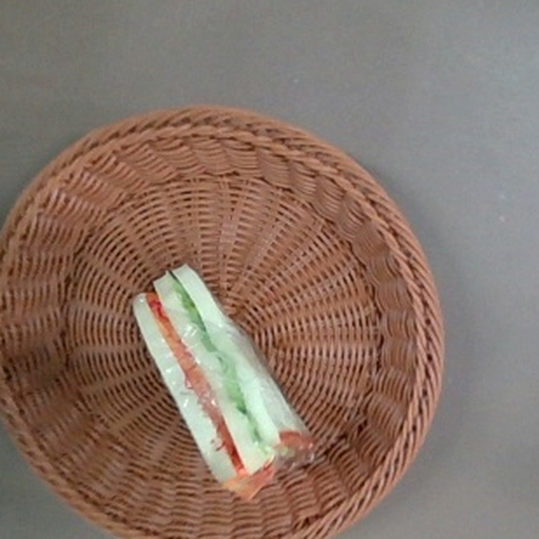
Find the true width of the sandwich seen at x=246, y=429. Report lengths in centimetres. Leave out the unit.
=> 6
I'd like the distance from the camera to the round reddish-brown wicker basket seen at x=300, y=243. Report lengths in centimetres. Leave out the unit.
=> 44
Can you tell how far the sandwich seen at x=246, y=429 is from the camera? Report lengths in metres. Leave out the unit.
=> 0.37
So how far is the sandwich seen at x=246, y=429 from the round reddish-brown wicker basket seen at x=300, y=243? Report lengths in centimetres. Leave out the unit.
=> 14
